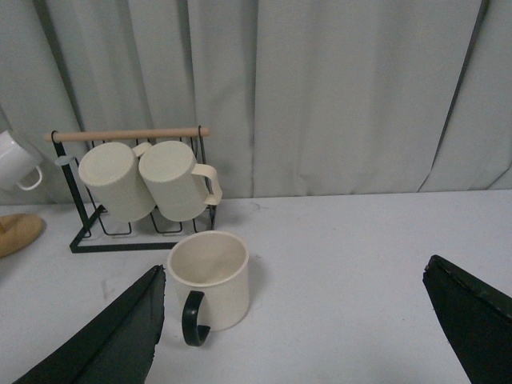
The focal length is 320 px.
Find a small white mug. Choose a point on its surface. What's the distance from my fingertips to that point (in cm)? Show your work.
Where the fingertips would meet: at (281, 267), depth ≈ 10.0 cm
Small white mug: at (171, 172), depth ≈ 41.0 cm
Forward = object depth - fingertip depth = 41.0 - 10.0 = 31.0 cm
Right of the fingertips ≈ -11.7 cm
Down from the fingertips ≈ -5.3 cm
Total distance = √(forward² + right² + down²) = √(31.0² + (-11.7)² + (-5.3)²) = 33.6 cm
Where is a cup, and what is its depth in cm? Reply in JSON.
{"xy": [206, 264], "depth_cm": 43.3}
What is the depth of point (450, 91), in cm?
48.9
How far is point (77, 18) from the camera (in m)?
0.43
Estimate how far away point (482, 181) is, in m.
0.62
